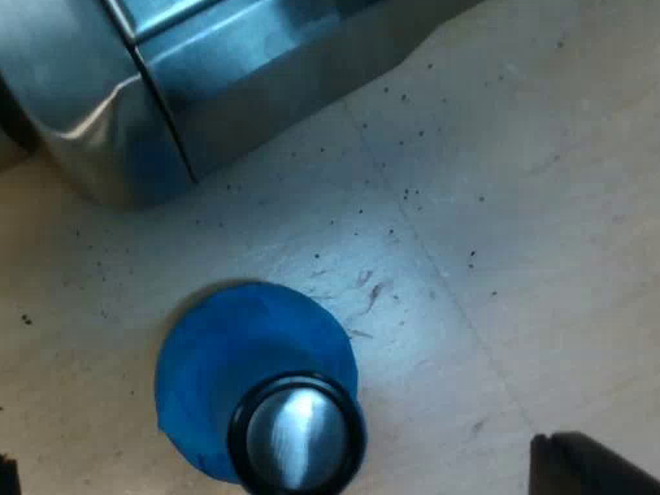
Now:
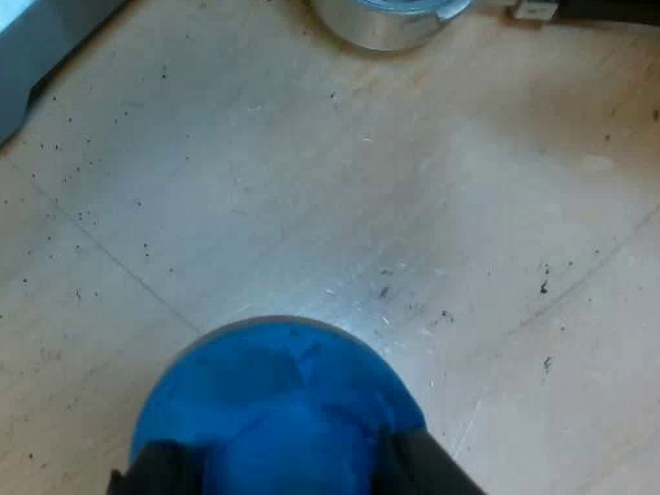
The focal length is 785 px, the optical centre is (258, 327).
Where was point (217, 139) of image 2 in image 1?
[599, 145]
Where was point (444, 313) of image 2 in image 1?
out of view
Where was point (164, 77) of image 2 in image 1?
[558, 42]
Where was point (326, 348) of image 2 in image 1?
moved
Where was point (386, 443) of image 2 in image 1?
on the gripper
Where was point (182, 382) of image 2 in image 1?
moved
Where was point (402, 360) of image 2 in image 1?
out of view
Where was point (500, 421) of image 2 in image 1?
out of view
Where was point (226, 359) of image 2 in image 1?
moved
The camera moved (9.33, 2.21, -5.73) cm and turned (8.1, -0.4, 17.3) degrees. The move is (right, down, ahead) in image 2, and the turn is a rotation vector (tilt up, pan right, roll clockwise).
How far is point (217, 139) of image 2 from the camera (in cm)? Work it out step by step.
Match in image 1: (599, 145)
Lens distortion: small
Without the rotation = (599, 145) rotated by (-8.1, 0.4, -17.3) degrees = (544, 167)
Shift in x = 544 - 217 = 327 px
Pixels from centre = 544 - 258 = 286 px
Depth = (focal length × move right - pixels from centre × move ahead) / shift = (785 × 9.33 - 286 × (-5.73)) / 327 = (7324.05 - (-1638.78)) / 327 = 8962.83 / 327 = 27.4 cm
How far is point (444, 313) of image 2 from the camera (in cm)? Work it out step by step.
Match in image 1: out of view, so can't triangulate
Depth by eye ≈ 27.7 cm
